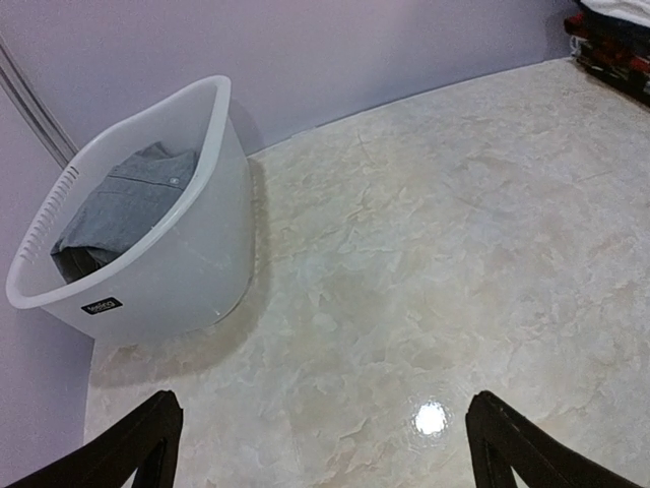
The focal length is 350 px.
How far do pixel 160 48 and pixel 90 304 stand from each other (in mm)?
370

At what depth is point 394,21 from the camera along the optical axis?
0.46 metres

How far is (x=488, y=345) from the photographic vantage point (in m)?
0.25

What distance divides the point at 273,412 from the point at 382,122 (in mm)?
415

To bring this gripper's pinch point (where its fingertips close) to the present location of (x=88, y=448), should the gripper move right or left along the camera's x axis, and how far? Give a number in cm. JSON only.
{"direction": "left", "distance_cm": 5.3}

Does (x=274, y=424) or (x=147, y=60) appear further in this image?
(x=147, y=60)

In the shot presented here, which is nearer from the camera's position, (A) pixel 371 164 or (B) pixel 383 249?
(B) pixel 383 249

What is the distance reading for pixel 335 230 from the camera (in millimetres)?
381

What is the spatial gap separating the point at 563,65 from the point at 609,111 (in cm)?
17.0

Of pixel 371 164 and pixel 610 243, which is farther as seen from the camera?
pixel 371 164

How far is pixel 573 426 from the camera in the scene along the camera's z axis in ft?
0.60

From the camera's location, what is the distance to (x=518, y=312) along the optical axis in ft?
0.85

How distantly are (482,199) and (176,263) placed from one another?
31.1 centimetres

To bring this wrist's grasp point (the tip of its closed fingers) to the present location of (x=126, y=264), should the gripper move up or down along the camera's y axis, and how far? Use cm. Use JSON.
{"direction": "up", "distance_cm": 3.4}

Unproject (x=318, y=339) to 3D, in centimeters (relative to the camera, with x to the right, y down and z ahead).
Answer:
(-0.4, 9.0, 30.2)

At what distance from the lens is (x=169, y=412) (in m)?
0.09

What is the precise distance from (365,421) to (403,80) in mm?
510

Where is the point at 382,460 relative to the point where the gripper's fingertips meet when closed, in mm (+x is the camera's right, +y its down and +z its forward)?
(44, 111, 125)

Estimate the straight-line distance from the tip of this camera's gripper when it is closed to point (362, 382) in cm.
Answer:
18.5

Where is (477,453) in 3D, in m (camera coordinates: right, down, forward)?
(0.046, 0.064, 0.082)

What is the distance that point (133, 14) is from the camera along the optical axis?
367 millimetres

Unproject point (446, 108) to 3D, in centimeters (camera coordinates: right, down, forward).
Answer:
(18.8, -19.8, 47.7)

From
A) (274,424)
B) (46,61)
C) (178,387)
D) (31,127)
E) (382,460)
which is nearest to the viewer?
(382,460)

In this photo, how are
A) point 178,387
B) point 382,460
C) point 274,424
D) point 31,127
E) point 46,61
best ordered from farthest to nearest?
point 31,127, point 46,61, point 178,387, point 274,424, point 382,460

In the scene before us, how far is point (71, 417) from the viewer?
1.000ft

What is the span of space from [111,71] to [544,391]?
0.65 m

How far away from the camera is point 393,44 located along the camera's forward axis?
0.48m
